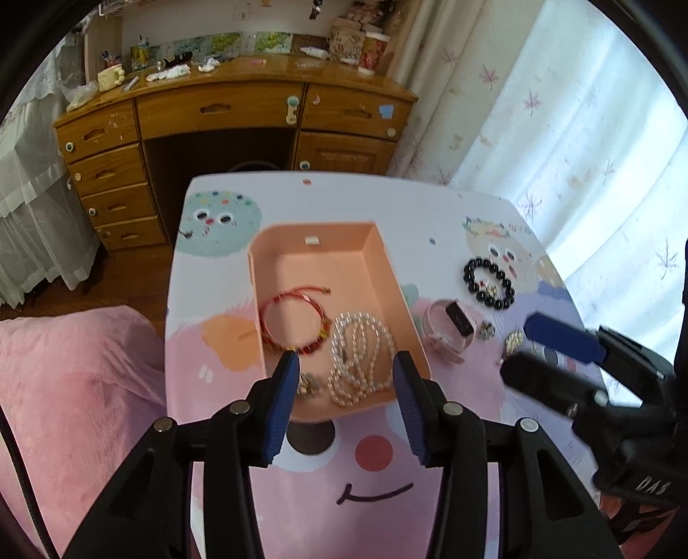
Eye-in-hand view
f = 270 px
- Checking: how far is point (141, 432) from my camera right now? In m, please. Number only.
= 0.30
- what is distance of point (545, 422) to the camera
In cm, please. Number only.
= 24
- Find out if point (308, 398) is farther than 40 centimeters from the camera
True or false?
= False
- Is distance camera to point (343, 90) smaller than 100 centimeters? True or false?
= True
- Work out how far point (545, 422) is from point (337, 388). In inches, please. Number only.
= 11
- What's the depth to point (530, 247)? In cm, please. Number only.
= 44
